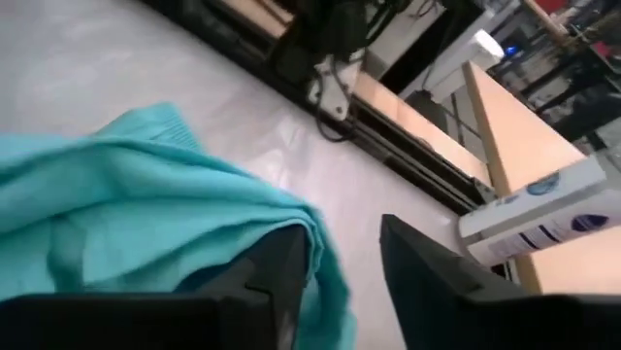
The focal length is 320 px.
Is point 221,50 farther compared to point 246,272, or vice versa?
point 221,50

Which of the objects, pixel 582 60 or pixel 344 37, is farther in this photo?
pixel 582 60

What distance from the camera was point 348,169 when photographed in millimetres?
383

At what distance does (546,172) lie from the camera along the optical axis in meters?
0.722

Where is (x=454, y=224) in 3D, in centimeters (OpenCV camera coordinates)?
(20.0, 6.6, 44.5)

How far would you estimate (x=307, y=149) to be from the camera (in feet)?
1.189

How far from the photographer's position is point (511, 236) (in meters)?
0.371

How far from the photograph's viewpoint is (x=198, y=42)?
36.0cm

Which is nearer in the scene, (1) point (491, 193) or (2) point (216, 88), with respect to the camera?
(2) point (216, 88)

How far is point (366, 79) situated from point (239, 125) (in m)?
0.276

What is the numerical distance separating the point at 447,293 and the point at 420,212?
1.210 feet

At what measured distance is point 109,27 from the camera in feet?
1.004

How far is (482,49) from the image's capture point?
2.483 m

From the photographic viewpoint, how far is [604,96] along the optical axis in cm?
286.1

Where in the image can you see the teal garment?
(315, 238)

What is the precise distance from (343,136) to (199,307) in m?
0.374

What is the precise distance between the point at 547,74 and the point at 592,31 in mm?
475

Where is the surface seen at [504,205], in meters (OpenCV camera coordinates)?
(0.232, 0.034, 0.380)
